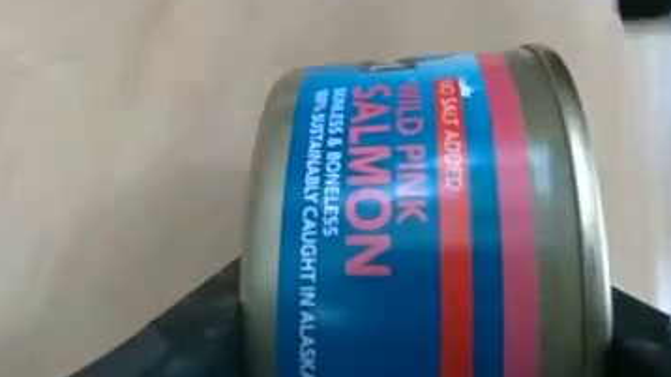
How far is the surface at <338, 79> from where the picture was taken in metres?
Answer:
approx. 0.095m
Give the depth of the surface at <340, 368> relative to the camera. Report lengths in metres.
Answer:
approx. 0.076m
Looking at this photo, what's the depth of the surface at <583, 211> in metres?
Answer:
approx. 0.076m
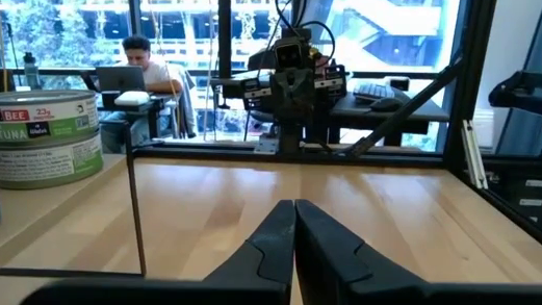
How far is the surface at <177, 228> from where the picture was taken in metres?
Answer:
approx. 0.477m
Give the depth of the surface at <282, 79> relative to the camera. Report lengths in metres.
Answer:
approx. 0.570m
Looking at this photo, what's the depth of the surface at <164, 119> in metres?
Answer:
approx. 2.481m
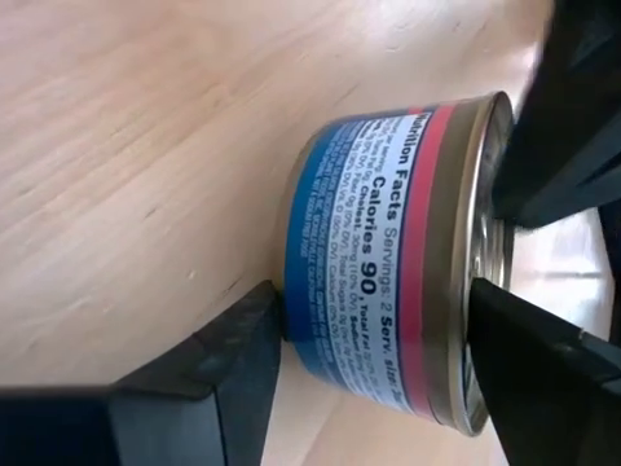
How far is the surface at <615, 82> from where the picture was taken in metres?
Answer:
approx. 0.092m
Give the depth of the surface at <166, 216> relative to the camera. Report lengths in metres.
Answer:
approx. 0.089m
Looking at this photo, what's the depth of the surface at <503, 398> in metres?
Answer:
approx. 0.078m
